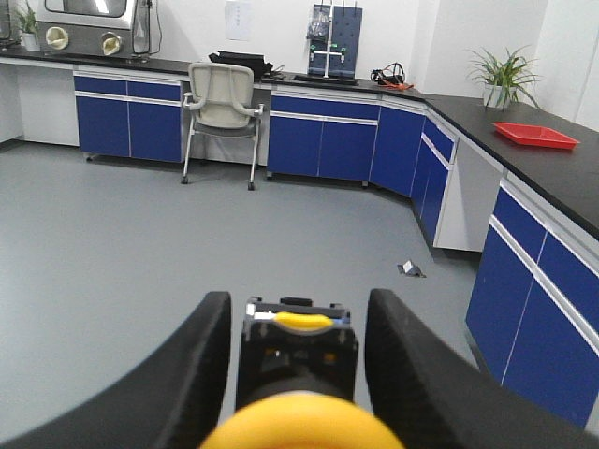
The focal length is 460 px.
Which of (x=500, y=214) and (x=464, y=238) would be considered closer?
(x=500, y=214)

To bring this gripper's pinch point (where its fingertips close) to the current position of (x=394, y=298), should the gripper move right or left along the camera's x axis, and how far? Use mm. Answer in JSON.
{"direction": "right", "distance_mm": 23}

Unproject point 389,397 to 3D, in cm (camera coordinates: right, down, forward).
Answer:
(1.9, 3.9, 9.7)

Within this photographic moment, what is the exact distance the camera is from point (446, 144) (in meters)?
2.478

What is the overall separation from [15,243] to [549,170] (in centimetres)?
237.4

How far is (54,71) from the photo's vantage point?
3658 millimetres

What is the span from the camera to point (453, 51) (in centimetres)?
320.3

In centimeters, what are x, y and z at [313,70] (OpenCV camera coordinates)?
(12.3, -118.8, 395.6)

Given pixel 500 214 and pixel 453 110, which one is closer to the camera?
pixel 500 214

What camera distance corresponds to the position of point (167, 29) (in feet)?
13.050

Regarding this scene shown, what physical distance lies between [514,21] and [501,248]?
2171 mm

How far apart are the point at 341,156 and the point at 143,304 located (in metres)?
2.020

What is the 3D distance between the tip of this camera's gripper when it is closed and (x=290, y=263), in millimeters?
2258

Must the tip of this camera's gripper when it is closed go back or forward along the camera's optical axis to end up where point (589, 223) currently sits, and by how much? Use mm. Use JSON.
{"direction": "forward", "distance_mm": 956}

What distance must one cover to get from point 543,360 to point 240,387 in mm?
1386

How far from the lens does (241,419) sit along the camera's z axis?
8.0 cm

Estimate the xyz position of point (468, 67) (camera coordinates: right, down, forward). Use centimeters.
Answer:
(118.0, -98.7, 323.6)

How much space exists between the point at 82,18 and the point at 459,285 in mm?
3198

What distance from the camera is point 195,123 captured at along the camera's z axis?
336.4 centimetres

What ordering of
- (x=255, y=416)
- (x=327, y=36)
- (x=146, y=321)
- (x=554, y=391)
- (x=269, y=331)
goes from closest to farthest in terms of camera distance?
(x=255, y=416) → (x=269, y=331) → (x=554, y=391) → (x=146, y=321) → (x=327, y=36)

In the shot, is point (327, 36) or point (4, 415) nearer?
point (4, 415)

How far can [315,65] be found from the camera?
155.35 inches

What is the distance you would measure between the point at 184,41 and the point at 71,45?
90.7cm

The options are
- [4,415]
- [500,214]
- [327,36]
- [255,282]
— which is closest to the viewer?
[4,415]

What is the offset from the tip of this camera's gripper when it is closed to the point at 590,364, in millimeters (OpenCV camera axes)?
(656, 320, 928)

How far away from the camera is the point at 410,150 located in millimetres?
3213

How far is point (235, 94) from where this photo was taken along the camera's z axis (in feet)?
10.469
